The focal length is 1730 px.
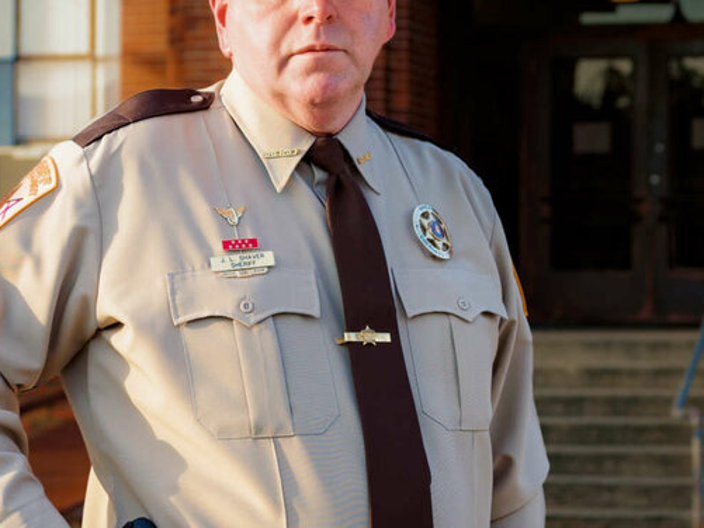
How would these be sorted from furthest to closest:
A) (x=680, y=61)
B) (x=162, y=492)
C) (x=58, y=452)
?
(x=680, y=61), (x=58, y=452), (x=162, y=492)

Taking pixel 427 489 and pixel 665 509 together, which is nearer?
pixel 427 489

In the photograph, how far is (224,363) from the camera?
2.40 m

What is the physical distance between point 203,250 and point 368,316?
25cm

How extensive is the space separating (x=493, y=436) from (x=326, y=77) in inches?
27.3

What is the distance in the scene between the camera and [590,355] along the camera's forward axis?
11.1m

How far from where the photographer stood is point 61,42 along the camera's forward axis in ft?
43.1

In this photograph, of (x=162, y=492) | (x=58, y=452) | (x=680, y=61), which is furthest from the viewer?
(x=680, y=61)

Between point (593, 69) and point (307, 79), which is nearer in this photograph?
point (307, 79)

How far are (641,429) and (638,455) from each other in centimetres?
29

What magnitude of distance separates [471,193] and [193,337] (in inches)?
25.9

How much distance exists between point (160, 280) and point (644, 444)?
829 centimetres

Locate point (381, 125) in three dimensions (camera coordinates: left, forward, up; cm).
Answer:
(-5, 291, 23)

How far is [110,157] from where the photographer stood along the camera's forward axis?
8.22ft

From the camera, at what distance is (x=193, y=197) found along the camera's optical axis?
8.22ft

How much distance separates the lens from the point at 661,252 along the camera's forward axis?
13495 mm

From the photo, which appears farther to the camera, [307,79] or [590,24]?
[590,24]

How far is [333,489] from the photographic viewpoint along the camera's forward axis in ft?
7.86

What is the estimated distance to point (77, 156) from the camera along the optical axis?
2.49 m

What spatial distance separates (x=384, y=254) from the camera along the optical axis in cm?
256

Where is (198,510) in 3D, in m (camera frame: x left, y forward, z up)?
(0.20, 2.37, -0.33)

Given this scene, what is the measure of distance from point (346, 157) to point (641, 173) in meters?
11.2

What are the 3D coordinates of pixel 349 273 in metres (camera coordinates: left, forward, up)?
(0.00, 2.51, -0.01)
